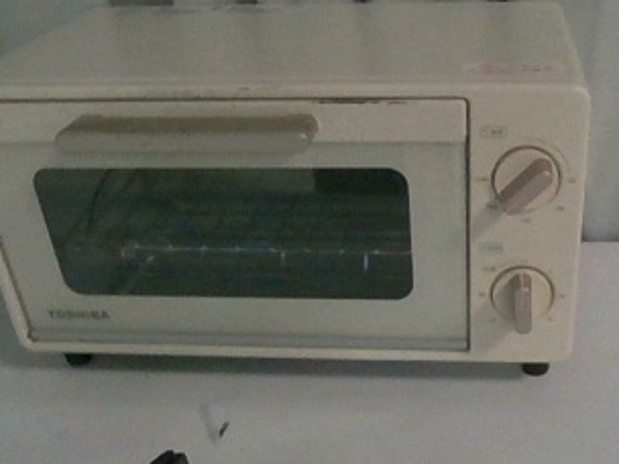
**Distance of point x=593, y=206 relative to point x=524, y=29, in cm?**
17.9 cm

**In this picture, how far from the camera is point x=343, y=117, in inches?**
15.6 in

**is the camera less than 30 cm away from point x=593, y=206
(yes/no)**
no

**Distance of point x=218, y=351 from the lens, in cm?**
48.3 cm

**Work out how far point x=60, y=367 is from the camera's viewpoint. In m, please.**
0.567 m

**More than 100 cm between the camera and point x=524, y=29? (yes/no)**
no

